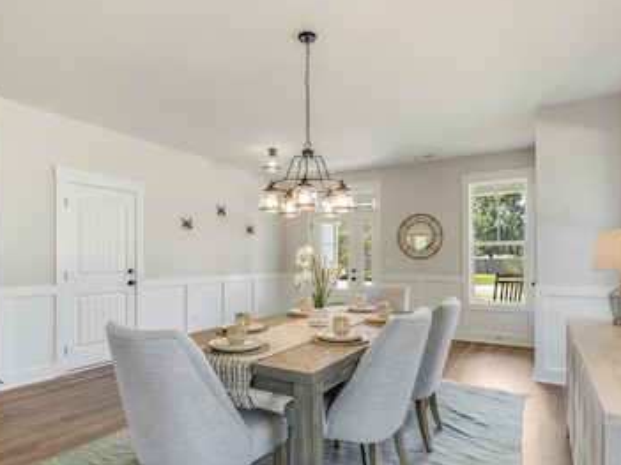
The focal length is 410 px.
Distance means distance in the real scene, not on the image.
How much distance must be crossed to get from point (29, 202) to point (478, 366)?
4675mm

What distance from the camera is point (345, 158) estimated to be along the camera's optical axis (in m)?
5.68

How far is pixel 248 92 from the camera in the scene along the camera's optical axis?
346cm

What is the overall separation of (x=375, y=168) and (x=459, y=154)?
4.11 feet

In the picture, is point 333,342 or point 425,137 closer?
point 333,342

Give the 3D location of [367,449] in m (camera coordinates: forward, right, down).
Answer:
(2.03, 0.29, 1.10)

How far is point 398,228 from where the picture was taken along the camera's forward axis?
20.1ft

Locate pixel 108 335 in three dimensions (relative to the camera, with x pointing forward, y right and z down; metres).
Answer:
(1.53, -0.74, 0.38)

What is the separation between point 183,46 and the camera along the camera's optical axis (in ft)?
8.95

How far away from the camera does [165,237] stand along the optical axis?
5.17 metres

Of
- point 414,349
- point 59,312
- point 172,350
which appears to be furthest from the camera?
point 59,312

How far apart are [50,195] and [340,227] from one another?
3954 mm

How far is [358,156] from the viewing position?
5583 millimetres

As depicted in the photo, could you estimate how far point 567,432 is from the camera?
2.63 metres

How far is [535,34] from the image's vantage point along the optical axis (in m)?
2.58

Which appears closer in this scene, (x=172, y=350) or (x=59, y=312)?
(x=172, y=350)

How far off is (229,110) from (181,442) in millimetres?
3057

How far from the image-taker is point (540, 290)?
373cm

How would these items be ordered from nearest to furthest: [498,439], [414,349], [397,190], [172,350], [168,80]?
[172,350]
[414,349]
[498,439]
[168,80]
[397,190]

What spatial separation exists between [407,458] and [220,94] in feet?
9.85

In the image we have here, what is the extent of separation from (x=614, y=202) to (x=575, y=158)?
1.62 feet

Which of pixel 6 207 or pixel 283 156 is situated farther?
pixel 283 156

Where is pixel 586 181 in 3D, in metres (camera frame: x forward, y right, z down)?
(3.60, 2.40, -0.44)
